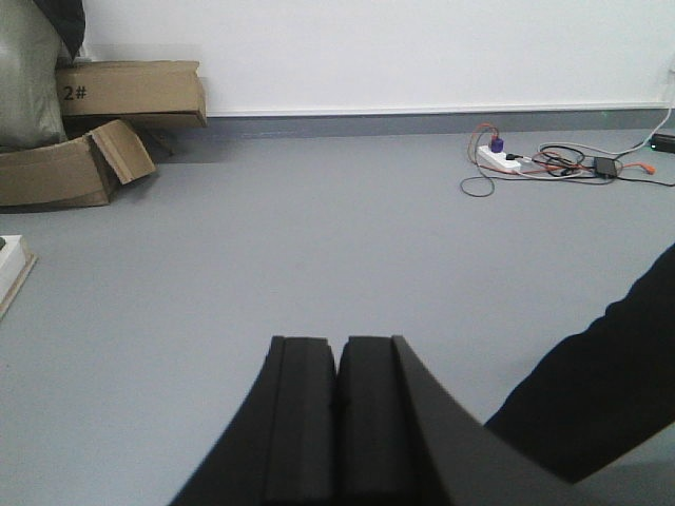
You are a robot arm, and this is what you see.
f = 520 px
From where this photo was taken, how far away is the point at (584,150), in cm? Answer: I'd say 235.2 centimeters.
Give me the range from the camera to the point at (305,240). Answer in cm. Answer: Approximately 173.8 centimeters.
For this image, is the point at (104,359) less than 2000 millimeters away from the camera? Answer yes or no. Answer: yes
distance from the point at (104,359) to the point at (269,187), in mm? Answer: Looks like 933 millimeters.
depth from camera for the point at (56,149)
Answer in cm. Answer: Roughly 171.8 centimeters.
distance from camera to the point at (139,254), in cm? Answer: Roughly 166.2 centimeters from the viewpoint.
